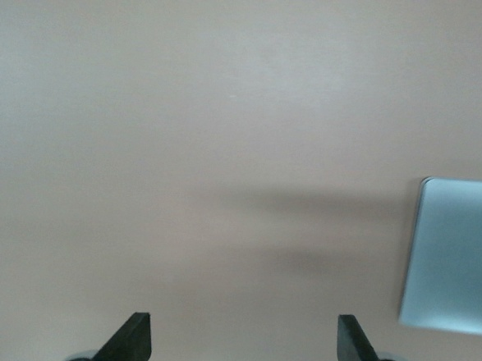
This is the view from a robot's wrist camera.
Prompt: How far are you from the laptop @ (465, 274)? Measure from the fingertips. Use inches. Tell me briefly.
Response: The laptop @ (465, 274) lies roughly 15 in from the fingertips.

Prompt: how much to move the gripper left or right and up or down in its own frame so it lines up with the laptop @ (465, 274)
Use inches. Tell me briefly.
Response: It's 11 in to the right and 2 in down.

